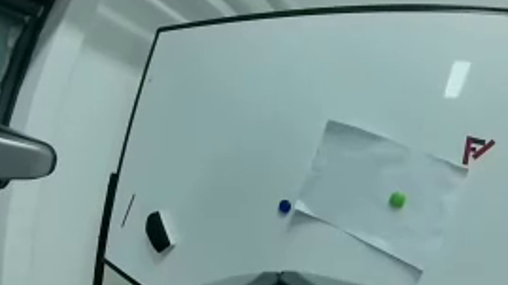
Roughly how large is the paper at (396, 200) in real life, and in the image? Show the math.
Real size ≈ 30.1 cm
Edge pixels: (311, 166), (446, 220)
Size in the image = √((446 − 311)² + (220 − 166)²) = 145 px
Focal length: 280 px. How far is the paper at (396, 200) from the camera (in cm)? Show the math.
Depth = focal length × real size / size in the image = 280 × 30.1 / 145 = 58.1 cm
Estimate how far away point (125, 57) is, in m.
1.12
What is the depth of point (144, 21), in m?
1.17
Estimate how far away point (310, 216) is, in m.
0.61
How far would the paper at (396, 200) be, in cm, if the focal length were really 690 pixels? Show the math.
Depth = focal length × real size / size in the image = 690 × 30.1 / 145 = 143.2 cm
